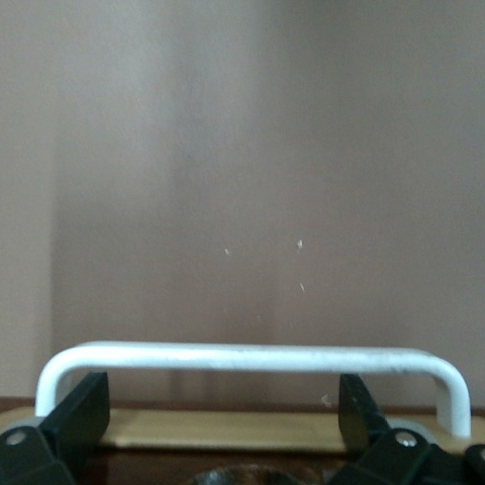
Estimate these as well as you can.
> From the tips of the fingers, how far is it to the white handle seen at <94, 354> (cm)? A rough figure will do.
About 6 centimeters.
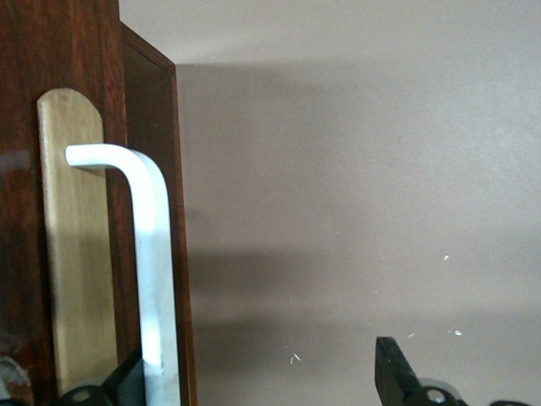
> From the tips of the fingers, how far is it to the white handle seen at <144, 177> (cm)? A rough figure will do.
About 10 centimeters.
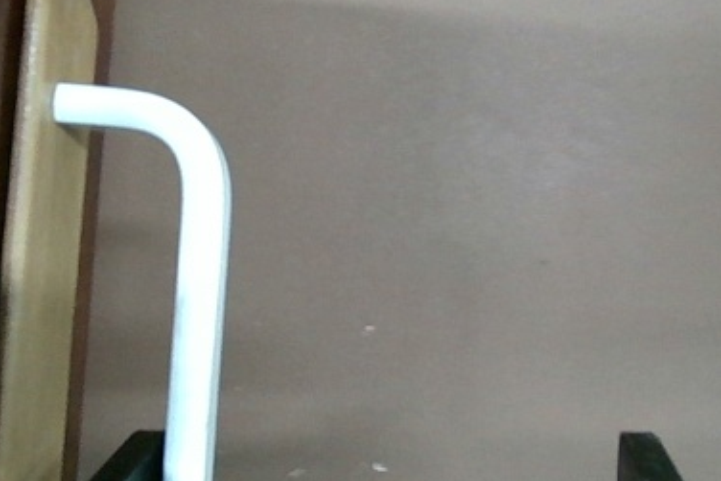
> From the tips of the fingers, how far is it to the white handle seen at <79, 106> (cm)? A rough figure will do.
About 10 centimeters.
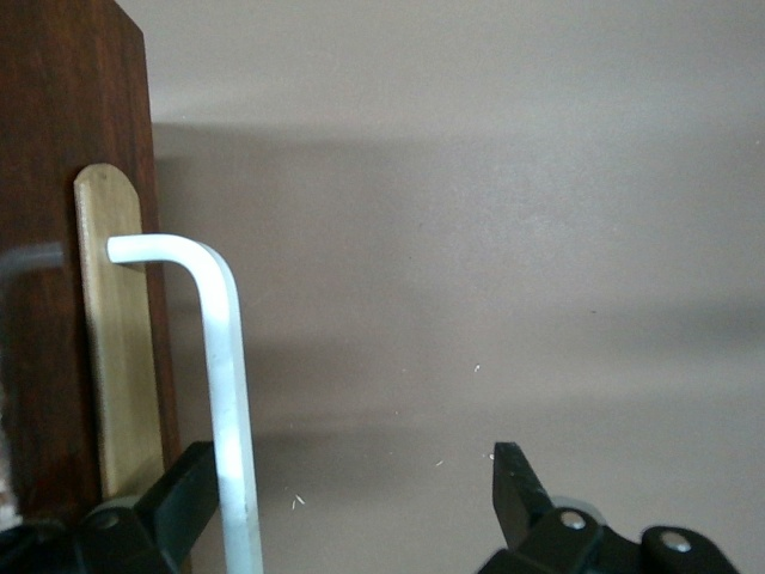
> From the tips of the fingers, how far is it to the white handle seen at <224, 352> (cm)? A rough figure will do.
About 7 centimeters.
